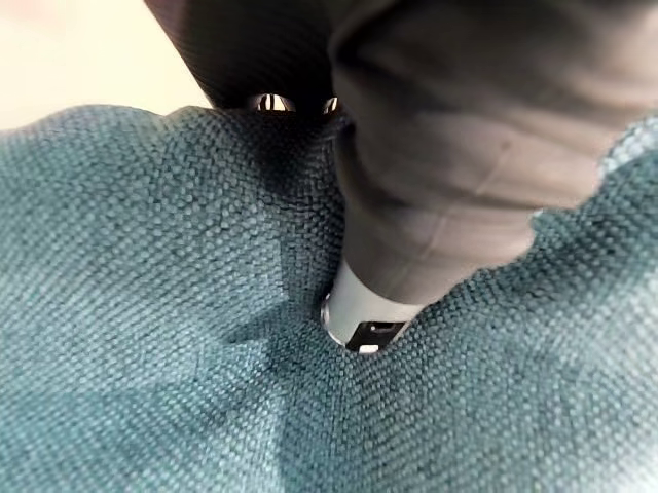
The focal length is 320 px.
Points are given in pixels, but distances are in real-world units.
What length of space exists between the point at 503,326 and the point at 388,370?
3.0cm

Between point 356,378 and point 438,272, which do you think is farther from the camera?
point 356,378

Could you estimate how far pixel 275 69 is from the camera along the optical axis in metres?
0.068

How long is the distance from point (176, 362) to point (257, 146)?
0.057 metres

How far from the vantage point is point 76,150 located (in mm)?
71

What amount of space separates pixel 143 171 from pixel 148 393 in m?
0.055

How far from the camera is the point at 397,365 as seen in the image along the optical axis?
3.30 inches

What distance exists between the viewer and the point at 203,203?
72 millimetres

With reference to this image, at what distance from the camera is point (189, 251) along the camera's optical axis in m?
0.073

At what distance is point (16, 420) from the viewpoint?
77 millimetres

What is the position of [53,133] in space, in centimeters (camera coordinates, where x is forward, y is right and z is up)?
(7.1, -6.2, 2.9)

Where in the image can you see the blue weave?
(155, 307)

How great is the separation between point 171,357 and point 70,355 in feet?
0.074

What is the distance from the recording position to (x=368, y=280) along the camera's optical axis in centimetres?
6.6

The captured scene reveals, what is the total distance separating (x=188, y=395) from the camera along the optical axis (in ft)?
0.274

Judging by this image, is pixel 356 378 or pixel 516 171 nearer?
pixel 516 171

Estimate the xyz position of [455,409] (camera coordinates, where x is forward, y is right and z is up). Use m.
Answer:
(0.077, 0.028, -0.034)
